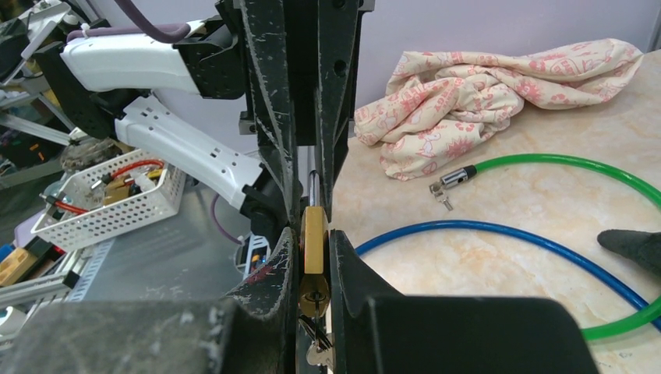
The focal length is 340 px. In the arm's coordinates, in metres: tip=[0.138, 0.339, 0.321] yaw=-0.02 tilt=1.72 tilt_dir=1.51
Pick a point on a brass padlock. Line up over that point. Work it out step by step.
Brass padlock: at (314, 241)
Going straight down, the gripper lands at: (321, 235)
Offset right in the image: about 0.002 m
Offset up in the image: about -0.019 m
Image right, in the arm's axes = (cos(yaw), sin(yaw)) = (cos(-0.02), sin(-0.02)) = (1.000, -0.020)
Image up, in the arm's axes = (-sin(yaw), cos(yaw)) = (0.020, 1.000)
Move = offset right * image right + offset up * image up = 0.002 * (1.000, -0.020) + (-0.019) * (0.020, 1.000) = (0.002, -0.019) m
Target = tip + move = (0.138, 0.339) + (0.002, -0.019) = (0.140, 0.320) m
Distance to move = sqrt(0.002^2 + (-0.019)^2) = 0.019 m
Lined up before the move (within 0.02 m)? 0.019 < 0.02, so yes
